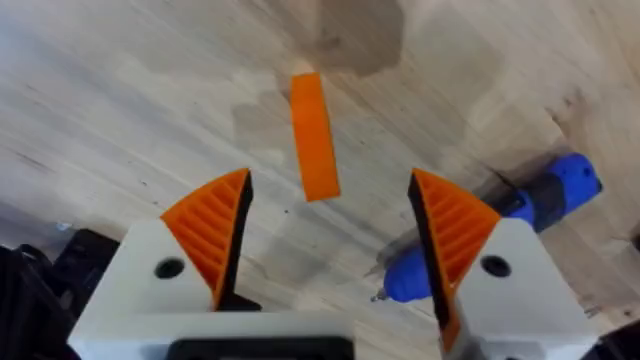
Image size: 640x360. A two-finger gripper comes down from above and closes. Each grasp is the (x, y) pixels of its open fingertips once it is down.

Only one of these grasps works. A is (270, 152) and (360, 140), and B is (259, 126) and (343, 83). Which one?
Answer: A

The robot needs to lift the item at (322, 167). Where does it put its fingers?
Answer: [[279, 148], [349, 134]]

